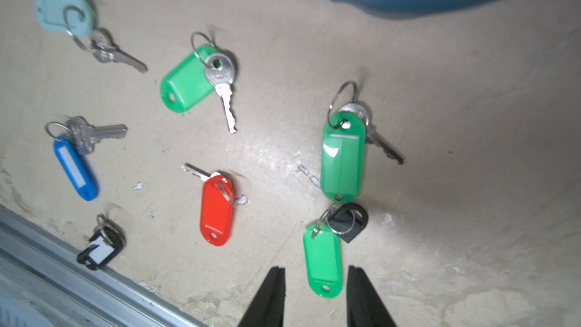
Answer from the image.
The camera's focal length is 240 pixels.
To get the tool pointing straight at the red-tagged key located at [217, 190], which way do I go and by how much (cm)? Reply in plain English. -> Shift it 6.2 cm to the left and 0.0 cm up.
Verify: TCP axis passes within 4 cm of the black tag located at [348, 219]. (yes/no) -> yes
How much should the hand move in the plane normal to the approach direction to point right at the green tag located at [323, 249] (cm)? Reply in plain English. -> The sideways and vertical offset from the gripper's axis to the green tag located at [323, 249] is 0.4 cm to the right and 2.8 cm down.
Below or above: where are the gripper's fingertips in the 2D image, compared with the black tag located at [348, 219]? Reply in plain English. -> The gripper's fingertips appear below the black tag located at [348, 219] in the 2D image.
